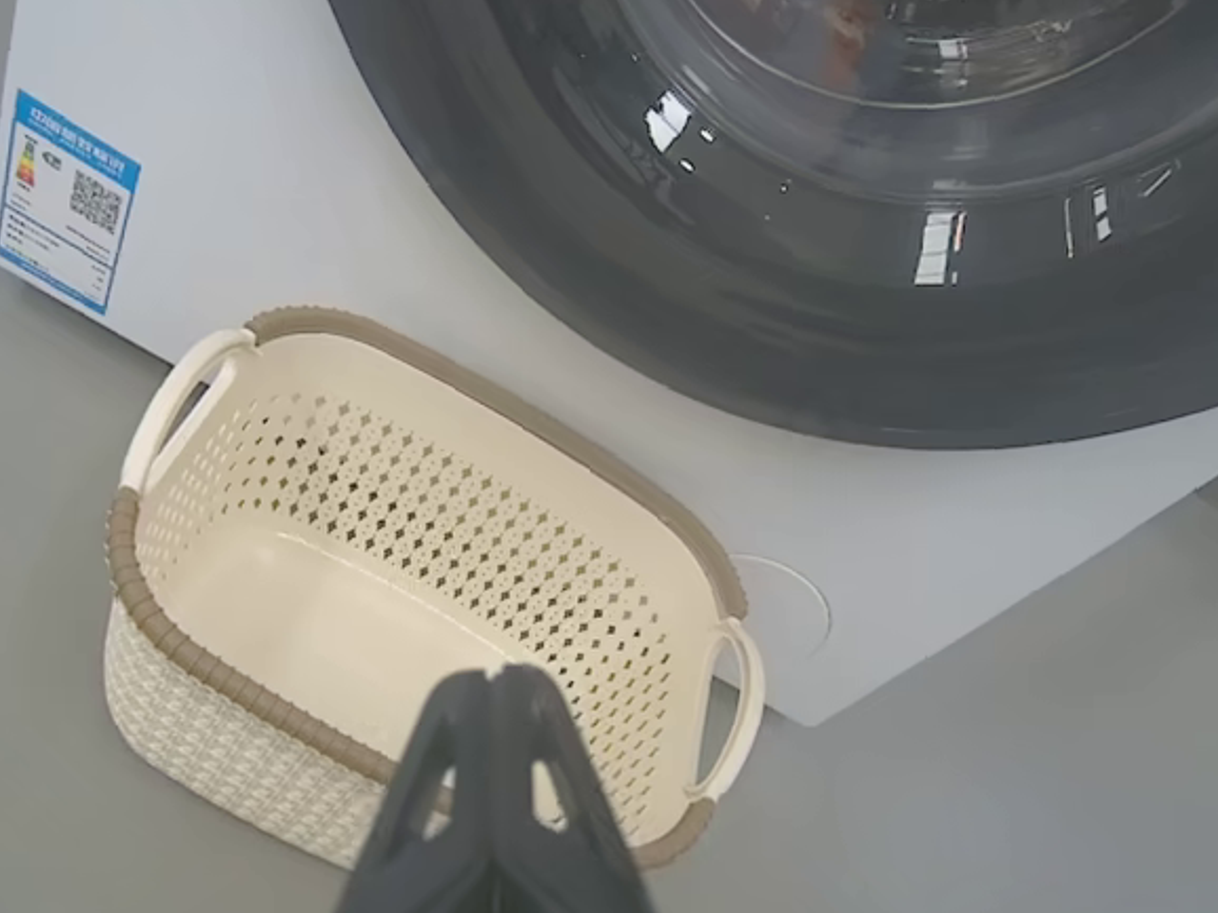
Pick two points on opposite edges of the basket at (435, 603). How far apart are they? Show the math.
Actual size ~ 23.3 cm
Endpoints: (300, 847), (541, 414)
Size in the image = sqrt((541 - 300)**2 + (847 - 414)**2) = 496 px
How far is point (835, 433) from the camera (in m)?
0.44
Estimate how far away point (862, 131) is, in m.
0.40
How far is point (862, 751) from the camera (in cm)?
68.0
